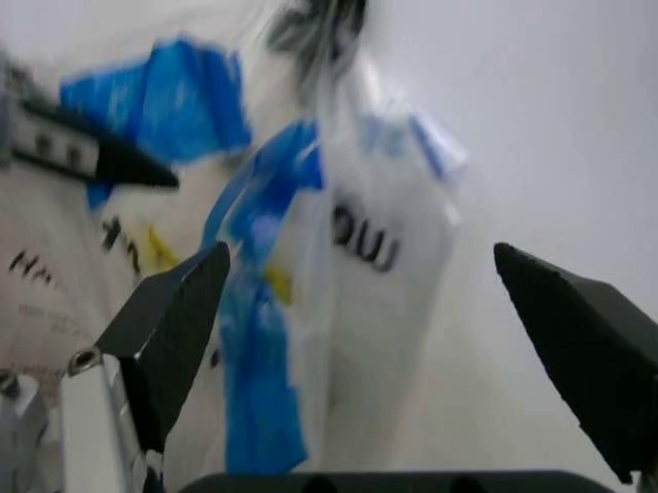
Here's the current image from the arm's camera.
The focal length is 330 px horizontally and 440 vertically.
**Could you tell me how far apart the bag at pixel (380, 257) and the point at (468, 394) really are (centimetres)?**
13.8 cm

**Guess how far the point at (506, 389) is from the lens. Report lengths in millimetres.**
319 mm

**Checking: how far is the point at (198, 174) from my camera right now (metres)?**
0.401 m

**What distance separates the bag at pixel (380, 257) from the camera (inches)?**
12.9 in

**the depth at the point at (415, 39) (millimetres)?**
308 mm

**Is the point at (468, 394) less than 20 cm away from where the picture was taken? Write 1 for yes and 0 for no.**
0

